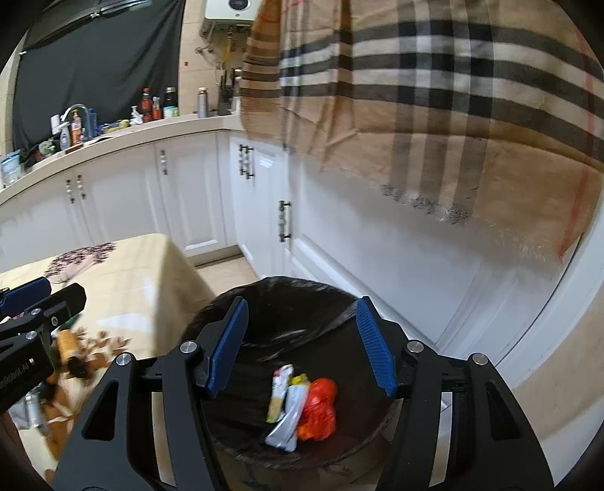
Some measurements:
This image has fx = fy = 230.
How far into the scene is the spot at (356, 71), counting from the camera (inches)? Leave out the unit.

8.9

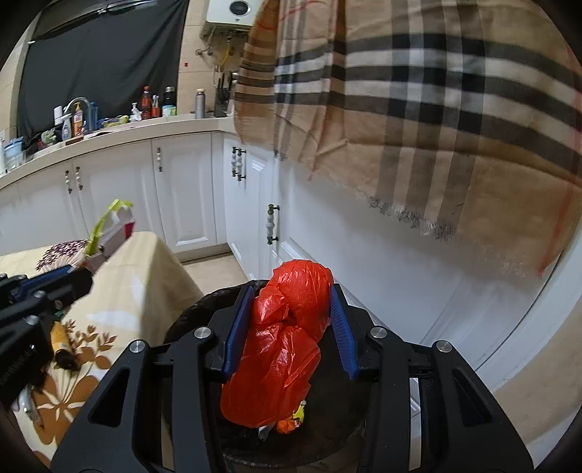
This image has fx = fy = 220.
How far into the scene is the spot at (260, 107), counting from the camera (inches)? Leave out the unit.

17.6

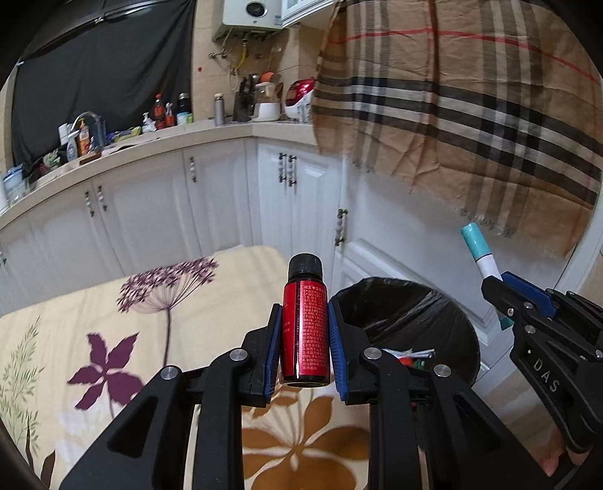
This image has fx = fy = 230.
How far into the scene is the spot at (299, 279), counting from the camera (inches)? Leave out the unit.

4.7

